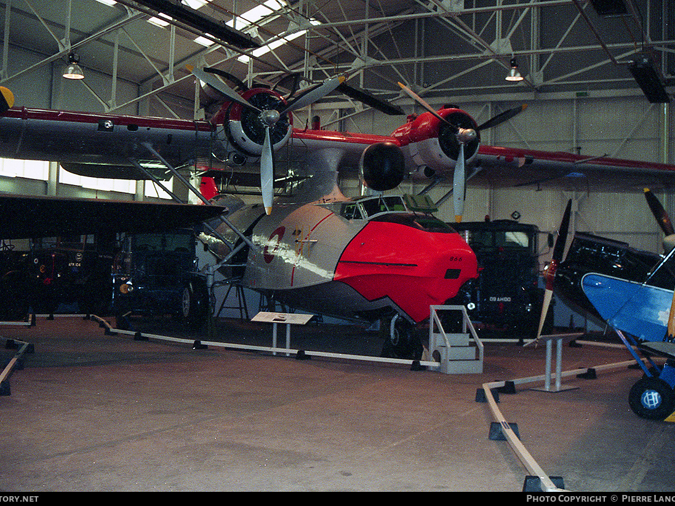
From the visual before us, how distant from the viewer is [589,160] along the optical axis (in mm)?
13506

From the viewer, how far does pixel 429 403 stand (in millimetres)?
6451

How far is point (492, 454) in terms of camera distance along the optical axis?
4515mm

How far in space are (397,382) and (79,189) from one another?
60.0 ft

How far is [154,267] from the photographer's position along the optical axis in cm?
1371

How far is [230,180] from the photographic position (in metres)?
14.3

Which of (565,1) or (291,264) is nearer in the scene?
(291,264)

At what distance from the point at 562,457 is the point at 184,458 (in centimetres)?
264

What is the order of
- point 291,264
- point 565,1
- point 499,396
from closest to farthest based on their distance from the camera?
point 499,396 < point 291,264 < point 565,1

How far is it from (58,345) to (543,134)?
1878cm

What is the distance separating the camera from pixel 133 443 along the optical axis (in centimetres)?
453

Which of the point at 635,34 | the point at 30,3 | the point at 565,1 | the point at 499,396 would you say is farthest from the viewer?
the point at 635,34

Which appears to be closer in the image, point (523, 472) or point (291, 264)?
point (523, 472)

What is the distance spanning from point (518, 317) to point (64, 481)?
11538 mm

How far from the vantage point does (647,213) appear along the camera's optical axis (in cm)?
2192

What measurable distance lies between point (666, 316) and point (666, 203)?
58.1ft

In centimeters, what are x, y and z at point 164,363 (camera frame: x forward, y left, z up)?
(880, 246, -157)

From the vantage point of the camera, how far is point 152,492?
136 inches

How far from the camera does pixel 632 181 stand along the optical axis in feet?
49.1

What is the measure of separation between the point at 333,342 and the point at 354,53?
10841 millimetres

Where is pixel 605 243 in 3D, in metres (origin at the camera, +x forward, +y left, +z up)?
(6.62, -2.84, 0.10)

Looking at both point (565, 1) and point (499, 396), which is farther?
point (565, 1)

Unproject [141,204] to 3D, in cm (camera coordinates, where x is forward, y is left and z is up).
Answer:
(676, 215, 53)
